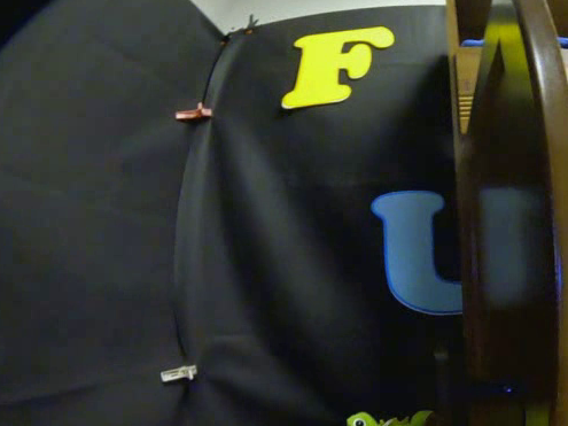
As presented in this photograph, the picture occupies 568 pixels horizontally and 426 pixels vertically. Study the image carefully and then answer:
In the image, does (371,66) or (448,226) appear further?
(371,66)

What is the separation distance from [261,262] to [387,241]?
1.008 feet

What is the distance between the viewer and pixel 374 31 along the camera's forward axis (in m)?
0.948

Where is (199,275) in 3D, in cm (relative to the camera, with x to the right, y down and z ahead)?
(-21.9, 15.7, 90.3)

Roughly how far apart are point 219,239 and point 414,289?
1.646ft

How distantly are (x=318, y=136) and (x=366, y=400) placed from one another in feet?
2.411

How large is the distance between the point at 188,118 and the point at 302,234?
19.26 inches

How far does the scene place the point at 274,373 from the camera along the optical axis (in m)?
0.839

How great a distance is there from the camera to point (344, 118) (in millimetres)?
887

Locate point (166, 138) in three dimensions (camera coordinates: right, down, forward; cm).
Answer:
(-31.6, -22.2, 90.1)

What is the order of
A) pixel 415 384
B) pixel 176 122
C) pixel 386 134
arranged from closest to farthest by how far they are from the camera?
pixel 415 384 → pixel 386 134 → pixel 176 122

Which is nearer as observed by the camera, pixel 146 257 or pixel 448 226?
pixel 448 226

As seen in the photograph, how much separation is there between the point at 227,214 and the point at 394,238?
0.426 m

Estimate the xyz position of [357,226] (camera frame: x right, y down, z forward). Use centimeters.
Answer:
(16.6, 3.6, 81.9)

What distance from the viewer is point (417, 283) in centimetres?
73.7

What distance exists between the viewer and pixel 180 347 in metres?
0.843

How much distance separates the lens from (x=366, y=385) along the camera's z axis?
0.757m

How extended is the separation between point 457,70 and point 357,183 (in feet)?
1.560

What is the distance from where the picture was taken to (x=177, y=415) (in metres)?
0.756

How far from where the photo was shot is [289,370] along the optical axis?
83.5 cm

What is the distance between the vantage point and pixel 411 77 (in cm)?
85.6

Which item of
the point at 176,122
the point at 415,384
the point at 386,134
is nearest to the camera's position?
the point at 415,384

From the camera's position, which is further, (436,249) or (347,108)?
(347,108)
